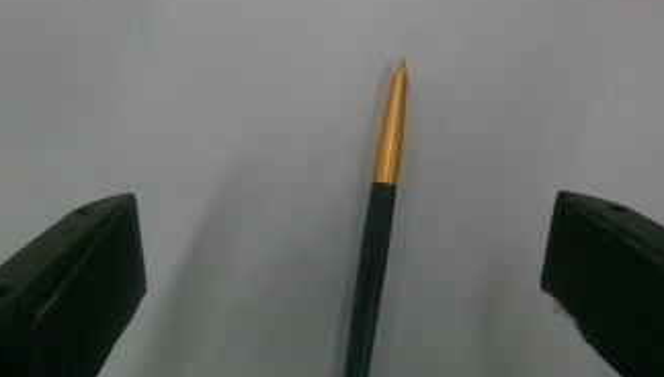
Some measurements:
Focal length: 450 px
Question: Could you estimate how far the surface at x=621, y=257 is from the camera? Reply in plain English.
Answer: Roughly 0.077 m.

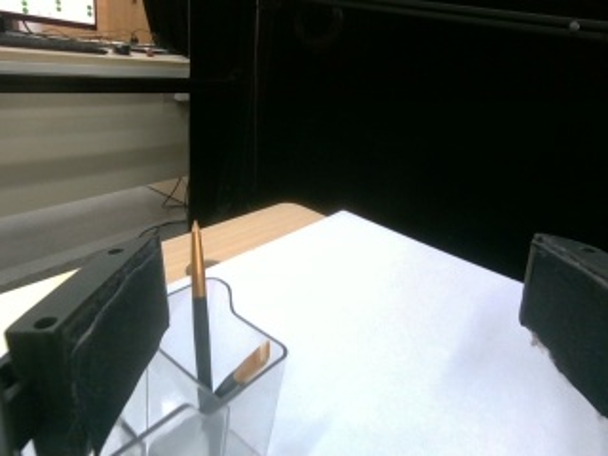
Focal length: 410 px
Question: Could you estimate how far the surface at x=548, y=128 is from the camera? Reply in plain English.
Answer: Roughly 1.006 m.

